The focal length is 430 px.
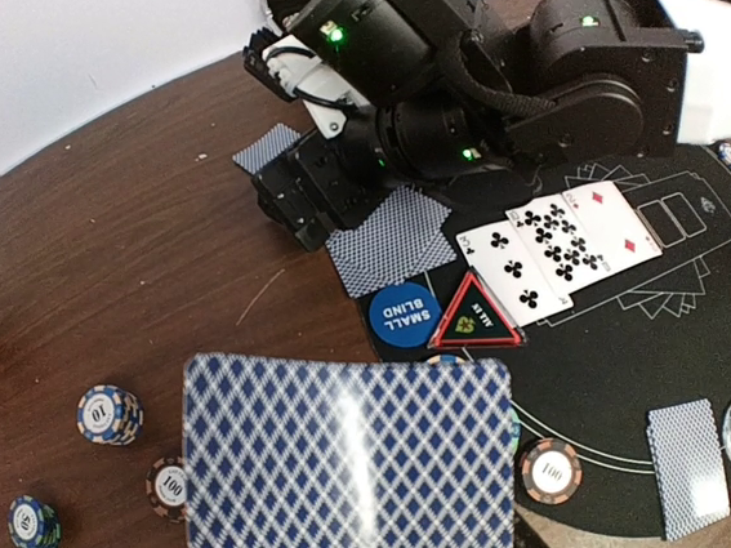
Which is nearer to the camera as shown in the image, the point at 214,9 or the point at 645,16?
the point at 645,16

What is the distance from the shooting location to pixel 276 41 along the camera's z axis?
9.86 inches

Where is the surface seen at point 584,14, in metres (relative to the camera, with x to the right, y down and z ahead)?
(0.090, -0.109, 0.143)

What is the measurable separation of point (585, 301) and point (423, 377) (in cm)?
26.8

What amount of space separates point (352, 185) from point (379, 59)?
0.114m

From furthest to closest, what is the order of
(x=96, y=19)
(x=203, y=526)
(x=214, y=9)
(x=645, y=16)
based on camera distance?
(x=214, y=9) → (x=96, y=19) → (x=645, y=16) → (x=203, y=526)

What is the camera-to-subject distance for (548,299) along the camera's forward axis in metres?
0.297

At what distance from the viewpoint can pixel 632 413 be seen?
0.250 metres

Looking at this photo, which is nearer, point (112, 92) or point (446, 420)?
point (446, 420)

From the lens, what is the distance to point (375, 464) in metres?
0.069

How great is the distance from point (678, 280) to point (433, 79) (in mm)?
277

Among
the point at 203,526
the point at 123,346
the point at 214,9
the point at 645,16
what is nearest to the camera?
the point at 203,526

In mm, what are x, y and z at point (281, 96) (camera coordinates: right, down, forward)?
(-55, -118, 268)

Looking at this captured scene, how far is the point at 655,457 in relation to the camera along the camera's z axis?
23.2 centimetres

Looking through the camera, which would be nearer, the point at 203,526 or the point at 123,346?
the point at 203,526

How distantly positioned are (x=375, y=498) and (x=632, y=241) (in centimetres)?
34.2

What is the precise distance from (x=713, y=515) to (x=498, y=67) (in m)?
0.320

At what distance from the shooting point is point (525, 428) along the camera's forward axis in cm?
25.4

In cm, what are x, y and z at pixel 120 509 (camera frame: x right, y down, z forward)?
(-17.2, 16.2, 23.8)

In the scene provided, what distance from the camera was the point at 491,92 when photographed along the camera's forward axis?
15.8 cm

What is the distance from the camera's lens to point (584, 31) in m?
0.137

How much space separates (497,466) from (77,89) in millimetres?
607

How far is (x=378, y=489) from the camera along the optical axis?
68mm
